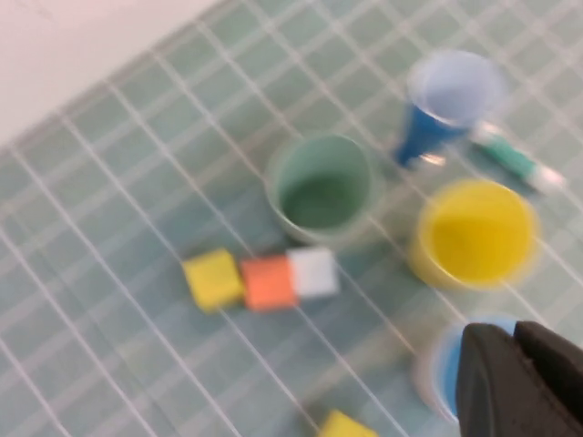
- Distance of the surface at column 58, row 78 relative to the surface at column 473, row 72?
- Measured point to point, the surface at column 473, row 72 and the surface at column 58, row 78 are 33.4 centimetres apart.
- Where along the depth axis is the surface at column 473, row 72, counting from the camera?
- The picture puts the surface at column 473, row 72 at a depth of 38.8 centimetres.
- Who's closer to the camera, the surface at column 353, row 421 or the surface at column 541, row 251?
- Measured from the camera, the closer of the surface at column 353, row 421 and the surface at column 541, row 251 is the surface at column 353, row 421.
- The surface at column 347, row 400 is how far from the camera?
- The surface at column 347, row 400 is at a depth of 42.9 centimetres.
